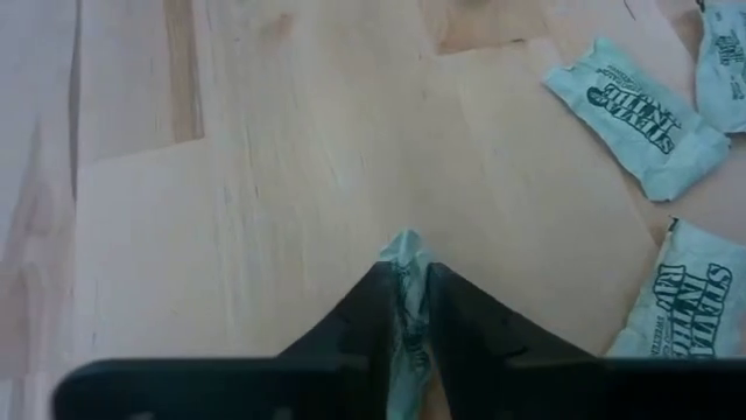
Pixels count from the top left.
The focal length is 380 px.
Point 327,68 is 0.000 metres above the table.
